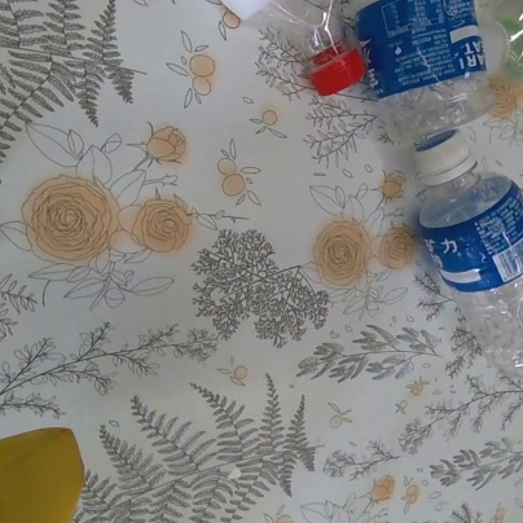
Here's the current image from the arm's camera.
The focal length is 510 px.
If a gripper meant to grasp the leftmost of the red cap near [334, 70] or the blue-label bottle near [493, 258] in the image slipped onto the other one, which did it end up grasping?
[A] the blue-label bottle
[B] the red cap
[A]

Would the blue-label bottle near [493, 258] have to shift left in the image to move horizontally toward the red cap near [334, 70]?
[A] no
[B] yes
[B]

